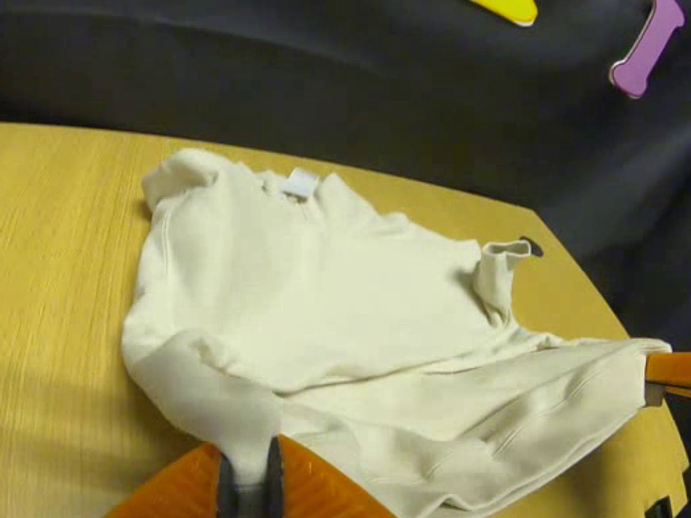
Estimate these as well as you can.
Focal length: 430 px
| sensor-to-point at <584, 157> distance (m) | 0.745 |
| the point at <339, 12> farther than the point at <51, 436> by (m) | 0.254 |
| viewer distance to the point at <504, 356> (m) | 0.407 |
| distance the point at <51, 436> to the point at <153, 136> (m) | 0.458 |
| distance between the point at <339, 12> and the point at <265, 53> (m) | 0.114 |
